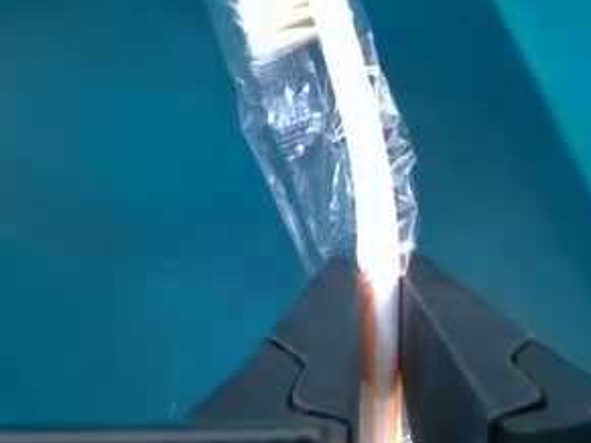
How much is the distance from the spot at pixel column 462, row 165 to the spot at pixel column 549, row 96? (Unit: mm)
30 mm
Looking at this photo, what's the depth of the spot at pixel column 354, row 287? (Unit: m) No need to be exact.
0.09 m
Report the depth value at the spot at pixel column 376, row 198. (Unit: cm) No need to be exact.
10 cm
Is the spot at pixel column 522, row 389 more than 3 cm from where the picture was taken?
yes
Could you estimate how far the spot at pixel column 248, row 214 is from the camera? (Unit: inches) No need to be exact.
6 in
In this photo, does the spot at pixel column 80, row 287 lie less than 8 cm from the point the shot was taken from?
no
